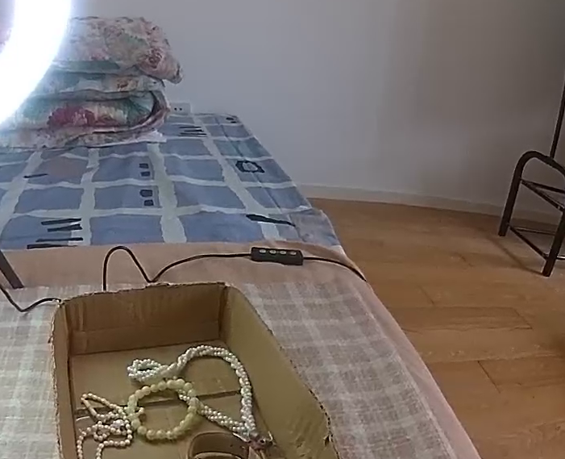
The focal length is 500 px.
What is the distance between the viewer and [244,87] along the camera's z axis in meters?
1.705

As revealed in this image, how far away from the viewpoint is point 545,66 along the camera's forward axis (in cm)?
192.1

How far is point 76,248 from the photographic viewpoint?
0.631 meters

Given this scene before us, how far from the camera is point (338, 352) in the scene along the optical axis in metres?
0.494

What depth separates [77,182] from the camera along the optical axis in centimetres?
92.7

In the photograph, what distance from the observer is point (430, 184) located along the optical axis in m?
2.040

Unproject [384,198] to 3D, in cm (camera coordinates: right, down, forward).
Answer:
(42.2, -13.4, 201.8)

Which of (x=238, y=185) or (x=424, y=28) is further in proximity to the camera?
(x=424, y=28)

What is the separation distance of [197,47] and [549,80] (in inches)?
60.05

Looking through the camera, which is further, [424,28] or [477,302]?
[424,28]

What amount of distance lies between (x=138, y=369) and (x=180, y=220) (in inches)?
15.94

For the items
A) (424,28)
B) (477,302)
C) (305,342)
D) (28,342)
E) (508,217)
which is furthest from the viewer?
(508,217)

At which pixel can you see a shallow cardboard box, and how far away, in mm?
[308,407], 345 mm

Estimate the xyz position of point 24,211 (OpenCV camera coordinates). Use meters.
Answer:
(-0.437, -0.044, 0.775)

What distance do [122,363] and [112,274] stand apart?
0.175 metres

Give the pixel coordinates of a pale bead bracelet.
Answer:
(163,407)

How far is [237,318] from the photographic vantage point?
46.0 cm

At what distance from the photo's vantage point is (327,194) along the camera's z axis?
76.82 inches

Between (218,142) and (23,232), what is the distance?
703 millimetres
